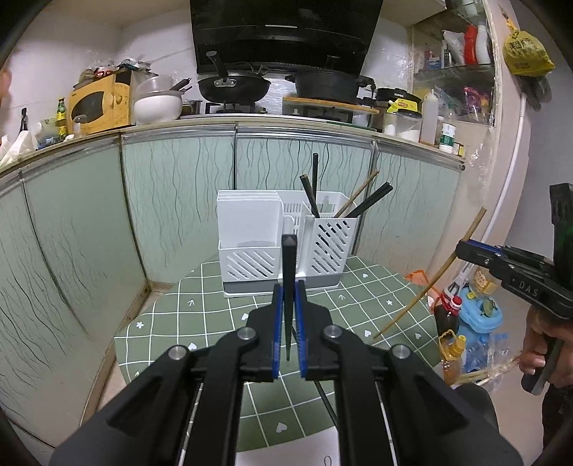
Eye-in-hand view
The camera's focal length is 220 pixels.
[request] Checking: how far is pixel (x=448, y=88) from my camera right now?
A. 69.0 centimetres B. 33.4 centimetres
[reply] A. 69.0 centimetres
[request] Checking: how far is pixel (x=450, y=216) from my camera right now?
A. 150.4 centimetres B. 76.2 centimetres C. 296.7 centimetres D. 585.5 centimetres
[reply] B. 76.2 centimetres
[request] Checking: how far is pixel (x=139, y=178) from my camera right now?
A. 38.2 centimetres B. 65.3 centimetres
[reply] B. 65.3 centimetres
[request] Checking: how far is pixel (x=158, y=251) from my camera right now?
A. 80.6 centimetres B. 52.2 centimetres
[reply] A. 80.6 centimetres
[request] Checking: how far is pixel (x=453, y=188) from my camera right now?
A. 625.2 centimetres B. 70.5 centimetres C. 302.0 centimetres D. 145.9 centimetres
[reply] B. 70.5 centimetres
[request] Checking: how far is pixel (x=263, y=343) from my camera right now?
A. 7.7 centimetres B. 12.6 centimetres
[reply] A. 7.7 centimetres
